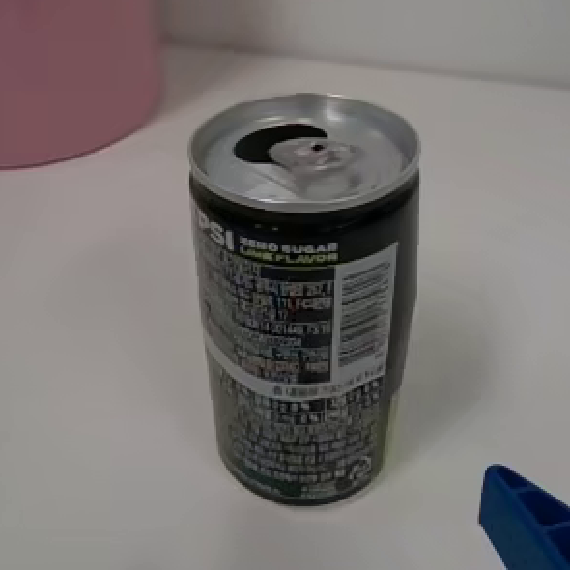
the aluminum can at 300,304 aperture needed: 5.3 cm
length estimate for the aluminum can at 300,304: 11.2 cm
